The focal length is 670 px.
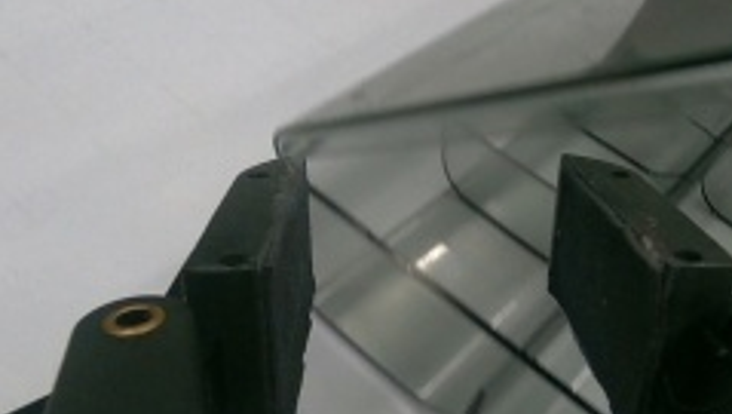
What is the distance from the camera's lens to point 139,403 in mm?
63

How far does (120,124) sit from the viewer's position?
0.212 meters

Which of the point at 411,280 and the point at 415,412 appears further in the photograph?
the point at 411,280

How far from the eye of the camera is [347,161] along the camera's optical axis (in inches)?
8.24

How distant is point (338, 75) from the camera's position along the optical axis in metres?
0.239

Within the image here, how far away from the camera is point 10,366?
0.507 feet

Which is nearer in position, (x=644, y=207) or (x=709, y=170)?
(x=644, y=207)

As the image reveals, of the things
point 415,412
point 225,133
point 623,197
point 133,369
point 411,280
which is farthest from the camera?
point 225,133

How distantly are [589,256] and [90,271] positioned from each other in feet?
0.435

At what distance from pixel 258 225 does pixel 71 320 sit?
9.9 cm

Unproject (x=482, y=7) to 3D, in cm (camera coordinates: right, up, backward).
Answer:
(4.9, 8.2, -27.8)

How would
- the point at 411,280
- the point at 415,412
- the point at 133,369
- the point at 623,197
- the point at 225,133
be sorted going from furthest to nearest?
1. the point at 225,133
2. the point at 411,280
3. the point at 415,412
4. the point at 623,197
5. the point at 133,369

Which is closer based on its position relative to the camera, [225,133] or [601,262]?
[601,262]

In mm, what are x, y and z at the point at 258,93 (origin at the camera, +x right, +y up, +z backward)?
(-36, 38, -228)

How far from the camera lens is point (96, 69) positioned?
22.7cm

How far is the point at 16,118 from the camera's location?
209 mm

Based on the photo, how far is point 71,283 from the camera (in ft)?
0.563

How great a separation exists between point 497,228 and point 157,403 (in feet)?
0.482

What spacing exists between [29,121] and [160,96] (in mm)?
40

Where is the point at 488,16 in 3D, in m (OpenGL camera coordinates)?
(0.050, 0.077, -0.274)

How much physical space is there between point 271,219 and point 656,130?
18.8 centimetres

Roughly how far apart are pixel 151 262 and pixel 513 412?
10.2cm

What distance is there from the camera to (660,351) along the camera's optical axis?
0.235 ft
